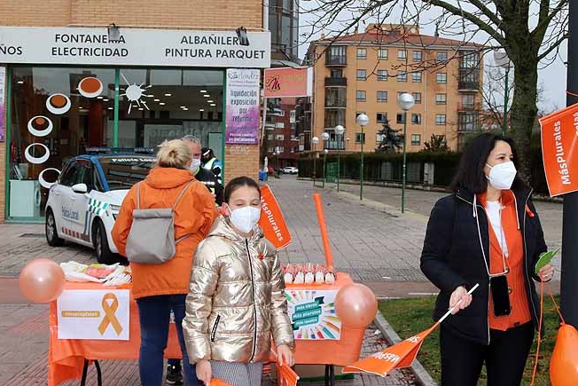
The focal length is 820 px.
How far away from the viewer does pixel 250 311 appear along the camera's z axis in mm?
4091

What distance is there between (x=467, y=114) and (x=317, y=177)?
15.2 m

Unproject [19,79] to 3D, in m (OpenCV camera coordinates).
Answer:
(-6.44, -2.72, 19.75)

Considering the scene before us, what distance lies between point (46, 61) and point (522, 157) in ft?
45.8

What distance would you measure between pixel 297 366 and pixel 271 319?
2001 millimetres

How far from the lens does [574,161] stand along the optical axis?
4284 millimetres

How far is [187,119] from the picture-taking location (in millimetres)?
19389

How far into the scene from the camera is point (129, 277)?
19.7 ft

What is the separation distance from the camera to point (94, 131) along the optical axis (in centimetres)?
1983

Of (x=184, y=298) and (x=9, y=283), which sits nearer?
(x=184, y=298)

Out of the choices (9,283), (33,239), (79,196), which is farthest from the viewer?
(33,239)

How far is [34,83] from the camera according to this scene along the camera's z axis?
1980 centimetres

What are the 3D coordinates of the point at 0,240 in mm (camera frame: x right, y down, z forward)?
(-5642, 932, 16266)

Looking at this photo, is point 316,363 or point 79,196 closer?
point 316,363

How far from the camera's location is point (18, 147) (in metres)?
19.7

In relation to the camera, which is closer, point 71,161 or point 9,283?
point 9,283

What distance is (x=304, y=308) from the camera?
577 centimetres

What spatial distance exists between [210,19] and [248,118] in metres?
2.47

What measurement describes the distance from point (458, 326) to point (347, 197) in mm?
33420

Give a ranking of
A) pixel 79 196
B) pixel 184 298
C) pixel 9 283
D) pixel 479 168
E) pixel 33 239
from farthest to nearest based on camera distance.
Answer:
1. pixel 33 239
2. pixel 79 196
3. pixel 9 283
4. pixel 184 298
5. pixel 479 168

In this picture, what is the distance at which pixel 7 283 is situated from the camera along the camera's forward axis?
1128 cm

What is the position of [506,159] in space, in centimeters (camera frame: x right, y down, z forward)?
(106, -16, 394)

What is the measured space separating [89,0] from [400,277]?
35.6 ft
